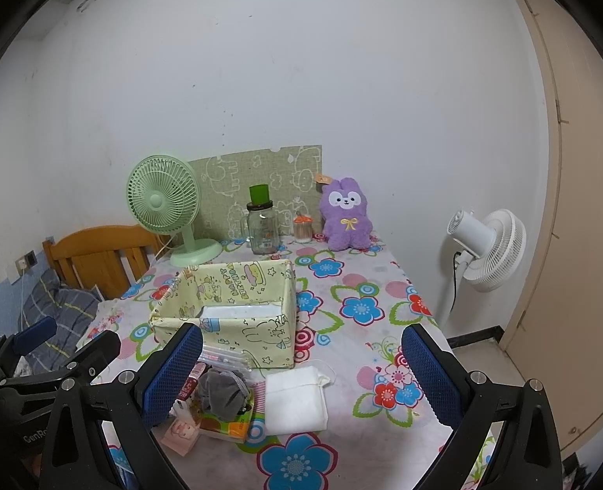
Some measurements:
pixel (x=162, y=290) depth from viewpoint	526 mm
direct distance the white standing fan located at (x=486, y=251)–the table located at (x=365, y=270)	440 mm
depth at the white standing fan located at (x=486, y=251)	597 mm
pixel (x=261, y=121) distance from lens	663 mm
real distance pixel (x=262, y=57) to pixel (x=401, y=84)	447 mm
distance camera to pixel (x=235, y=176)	730 mm
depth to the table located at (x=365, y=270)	548 mm
